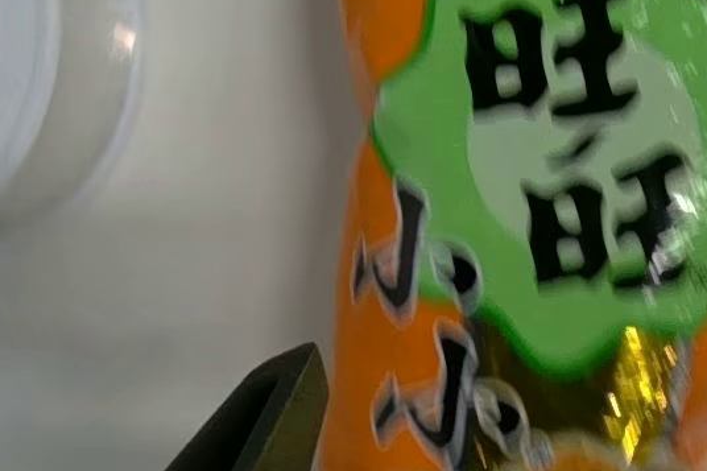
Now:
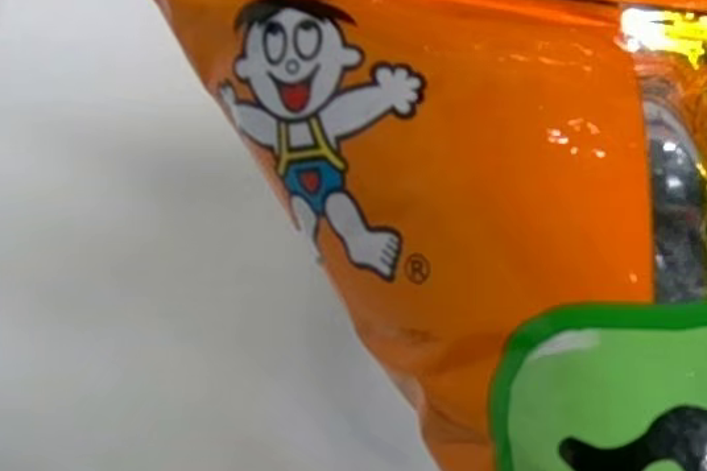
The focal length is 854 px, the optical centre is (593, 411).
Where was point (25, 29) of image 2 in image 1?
out of view
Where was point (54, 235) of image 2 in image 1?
out of view
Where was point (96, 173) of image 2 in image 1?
out of view
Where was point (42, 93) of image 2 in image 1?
out of view
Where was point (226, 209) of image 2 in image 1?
out of view
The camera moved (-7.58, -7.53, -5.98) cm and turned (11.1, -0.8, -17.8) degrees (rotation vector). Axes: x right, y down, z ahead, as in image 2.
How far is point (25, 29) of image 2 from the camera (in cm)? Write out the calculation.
Match in image 1: out of view, so can't triangulate
Estimated depth ≈ 28.0 cm
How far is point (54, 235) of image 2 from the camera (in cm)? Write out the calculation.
Match in image 1: out of view, so can't triangulate
Estimated depth ≈ 28.1 cm
